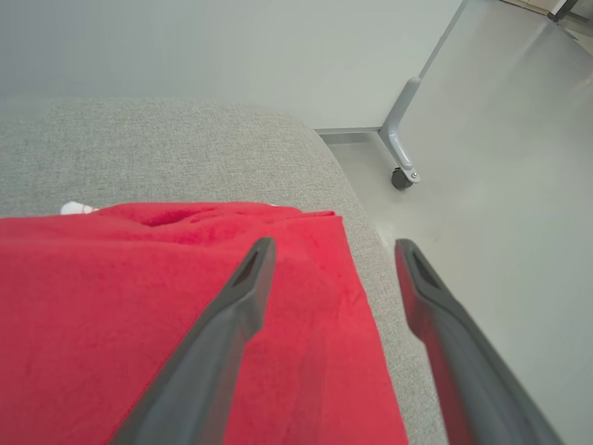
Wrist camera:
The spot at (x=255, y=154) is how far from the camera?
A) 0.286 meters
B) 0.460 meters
A
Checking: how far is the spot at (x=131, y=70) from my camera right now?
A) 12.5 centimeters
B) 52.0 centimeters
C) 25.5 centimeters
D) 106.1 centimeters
B
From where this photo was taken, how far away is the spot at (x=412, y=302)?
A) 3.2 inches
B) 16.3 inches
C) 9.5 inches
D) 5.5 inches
A
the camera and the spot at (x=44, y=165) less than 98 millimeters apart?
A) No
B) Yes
A
